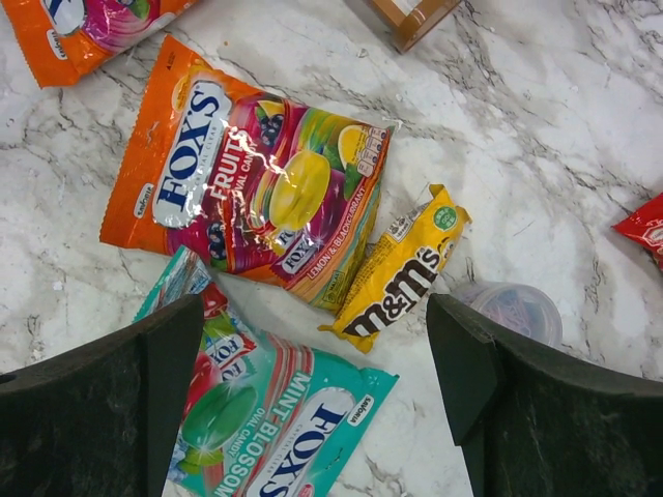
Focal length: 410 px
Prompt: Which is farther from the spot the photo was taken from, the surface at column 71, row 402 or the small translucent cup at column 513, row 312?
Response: The small translucent cup at column 513, row 312.

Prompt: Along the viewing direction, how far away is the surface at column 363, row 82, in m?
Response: 0.296 meters.

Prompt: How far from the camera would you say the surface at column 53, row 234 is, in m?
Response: 0.267 meters.

